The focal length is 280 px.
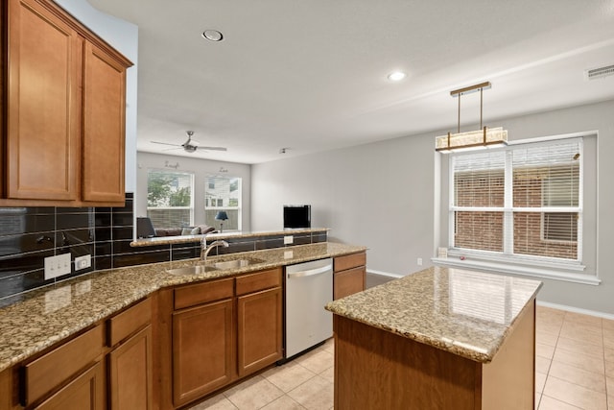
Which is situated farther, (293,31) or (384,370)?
(293,31)

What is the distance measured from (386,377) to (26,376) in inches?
52.0

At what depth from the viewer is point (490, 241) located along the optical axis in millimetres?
4578

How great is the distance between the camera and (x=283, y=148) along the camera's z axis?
6562mm

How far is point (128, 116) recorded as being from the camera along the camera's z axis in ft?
7.16

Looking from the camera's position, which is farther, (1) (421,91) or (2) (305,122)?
(2) (305,122)

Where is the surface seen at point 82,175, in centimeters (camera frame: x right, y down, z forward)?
(-121, -16, 154)

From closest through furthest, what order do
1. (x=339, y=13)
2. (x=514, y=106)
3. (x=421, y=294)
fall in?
1. (x=421, y=294)
2. (x=339, y=13)
3. (x=514, y=106)

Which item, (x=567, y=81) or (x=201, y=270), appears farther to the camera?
(x=567, y=81)

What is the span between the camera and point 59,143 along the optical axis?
1393 mm

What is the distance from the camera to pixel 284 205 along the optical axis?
7625 mm

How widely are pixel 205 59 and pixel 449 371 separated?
9.24 feet

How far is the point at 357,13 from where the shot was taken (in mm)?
1923

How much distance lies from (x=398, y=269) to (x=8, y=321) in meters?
5.20

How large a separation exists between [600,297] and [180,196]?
8.27 metres

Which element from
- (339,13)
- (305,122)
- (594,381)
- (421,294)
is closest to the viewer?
(421,294)

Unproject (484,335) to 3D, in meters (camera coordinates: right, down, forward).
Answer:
(0.67, 0.49, 1.06)

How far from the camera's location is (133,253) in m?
2.19

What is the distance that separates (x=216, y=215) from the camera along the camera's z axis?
828cm

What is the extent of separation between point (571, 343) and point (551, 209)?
1.91 meters

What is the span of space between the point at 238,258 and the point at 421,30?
2.39 metres

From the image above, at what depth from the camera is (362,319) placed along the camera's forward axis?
1.24 m

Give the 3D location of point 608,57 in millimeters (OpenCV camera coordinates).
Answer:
(2577, -1262, 2424)
